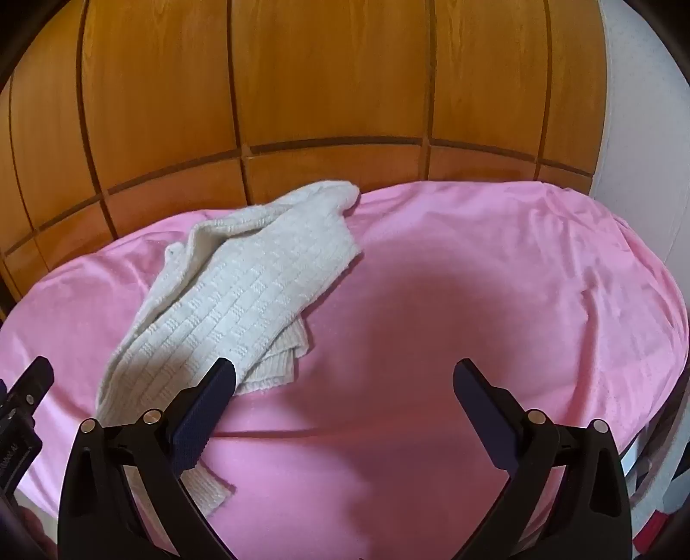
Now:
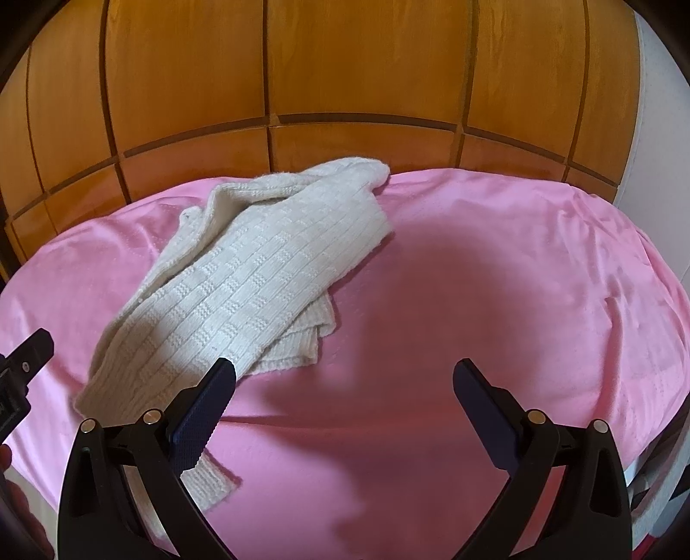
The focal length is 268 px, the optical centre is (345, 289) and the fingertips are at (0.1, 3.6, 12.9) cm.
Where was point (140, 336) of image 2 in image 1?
[138, 367]
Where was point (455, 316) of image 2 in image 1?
[425, 327]
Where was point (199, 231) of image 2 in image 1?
[183, 268]
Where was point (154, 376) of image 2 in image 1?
[153, 401]
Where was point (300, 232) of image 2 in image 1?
[273, 263]
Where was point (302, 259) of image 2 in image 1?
[276, 288]
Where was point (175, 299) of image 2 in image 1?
[166, 333]
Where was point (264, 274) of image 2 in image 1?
[242, 305]
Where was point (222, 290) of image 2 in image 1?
[207, 322]
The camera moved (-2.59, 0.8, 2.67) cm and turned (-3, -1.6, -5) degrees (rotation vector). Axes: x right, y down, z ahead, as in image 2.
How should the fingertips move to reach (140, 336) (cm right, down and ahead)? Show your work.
Same point in image 1: (138, 367)
Lens distortion: too large to triangulate
Depth ≈ 19.5 cm
Right of the camera ≈ -19.4 cm
Down from the camera ≈ 4.4 cm
From the fingertips = (right, down, depth) - fingertips = (-19.4, 4.4, 19.5) - (0.1, 3.6, 12.9) = (-19.5, 0.8, 6.6) cm
Is that point where the fingertips would close? no
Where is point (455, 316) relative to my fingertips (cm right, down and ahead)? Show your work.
Same point in image 1: (425, 327)
Lens distortion: too large to triangulate
Depth ≈ 28.5 cm
Right of the camera ≈ 12.4 cm
Down from the camera ≈ 3.1 cm
From the fingertips = (right, down, depth) - fingertips = (12.4, 3.1, 28.5) - (0.1, 3.6, 12.9) = (12.3, -0.5, 15.6) cm
Is that point where the fingertips would close? no
